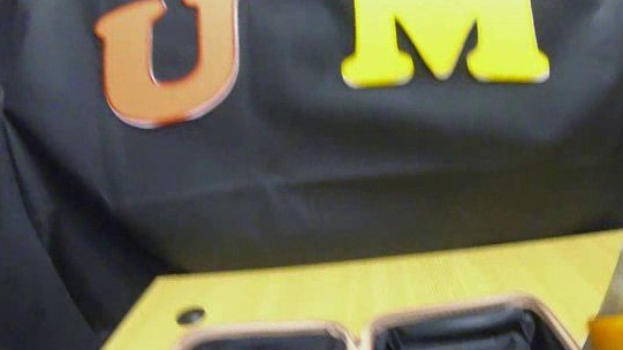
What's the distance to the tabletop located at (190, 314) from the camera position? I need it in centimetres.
Looks like 52.1cm.
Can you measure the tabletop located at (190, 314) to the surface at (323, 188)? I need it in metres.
It comes to 0.316m.
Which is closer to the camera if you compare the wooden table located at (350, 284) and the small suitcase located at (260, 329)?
The small suitcase is closer to the camera.
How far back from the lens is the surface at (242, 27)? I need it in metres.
0.553m or so.
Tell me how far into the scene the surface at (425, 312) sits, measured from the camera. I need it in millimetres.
About 382mm.
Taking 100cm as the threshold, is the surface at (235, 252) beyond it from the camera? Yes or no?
no
